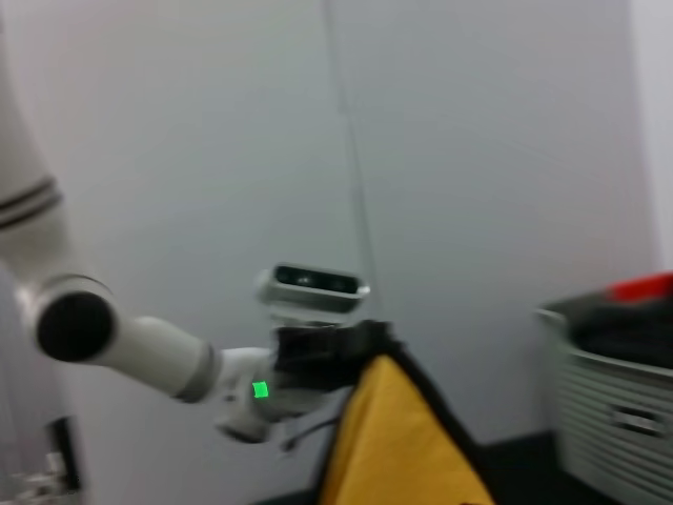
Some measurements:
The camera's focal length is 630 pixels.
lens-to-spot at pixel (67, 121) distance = 75.4 centimetres
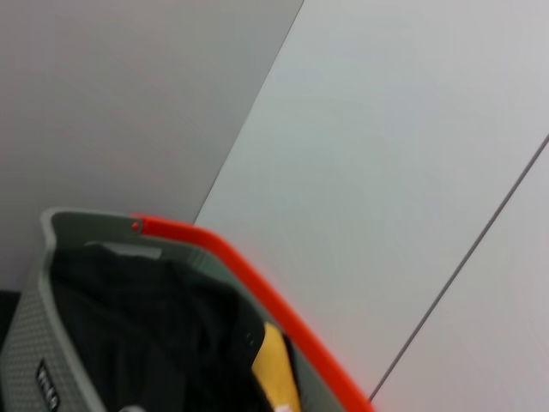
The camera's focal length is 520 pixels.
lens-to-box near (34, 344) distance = 49.7 centimetres
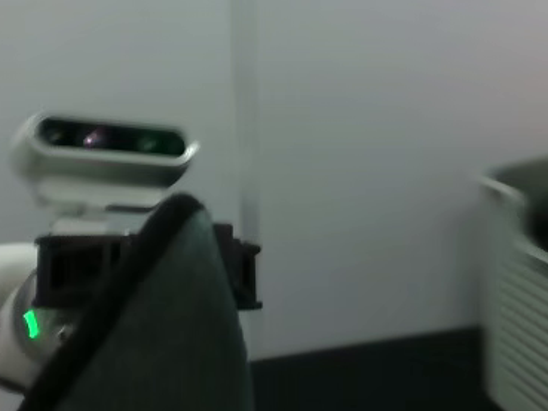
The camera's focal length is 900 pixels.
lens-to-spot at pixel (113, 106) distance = 73.4 centimetres
